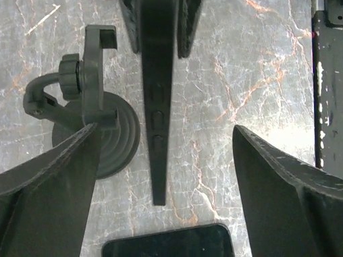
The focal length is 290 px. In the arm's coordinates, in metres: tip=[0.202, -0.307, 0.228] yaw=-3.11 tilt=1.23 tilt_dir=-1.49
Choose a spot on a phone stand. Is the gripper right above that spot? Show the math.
Phone stand: at (97, 88)
Where the gripper would land: (194, 171)
Error right in the image ≈ -0.052 m
Error up in the image ≈ 0.039 m
Image right, in the arm's axes = (cos(yaw), sin(yaw)) = (cos(-3.11), sin(-3.11)) = (-1.000, -0.032)
Image up, in the arm's axes = (-sin(yaw), cos(yaw)) = (0.032, -1.000)
Move = error right × image right + error up × image up = -0.052 × (-1.000, -0.032) + 0.039 × (0.032, -1.000) = (0.053, -0.037) m
Target = tip + move = (0.202, -0.307) + (0.053, -0.037) = (0.255, -0.344) m
Length of the move = √(0.053² + (-0.037)²) = 0.065 m
Lined up (within 0.02 m)? 0.065 ≥ 0.02, so no
